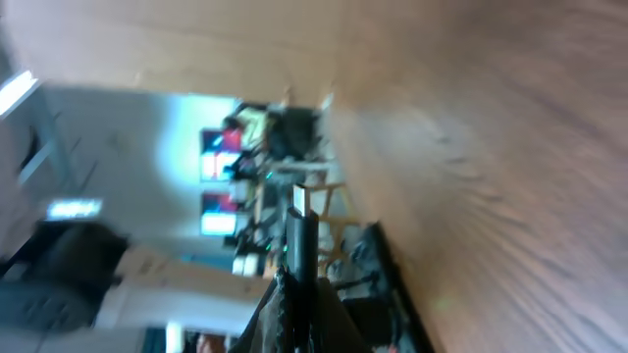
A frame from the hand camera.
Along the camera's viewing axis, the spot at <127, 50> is 26.6 in out.
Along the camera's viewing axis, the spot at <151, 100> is 137.0 in out.
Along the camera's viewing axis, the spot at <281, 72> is 30.1 in out.
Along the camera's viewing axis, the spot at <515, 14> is 10.7 in out.
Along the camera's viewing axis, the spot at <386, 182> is 19.7 in out.
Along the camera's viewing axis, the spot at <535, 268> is 9.9 in out.
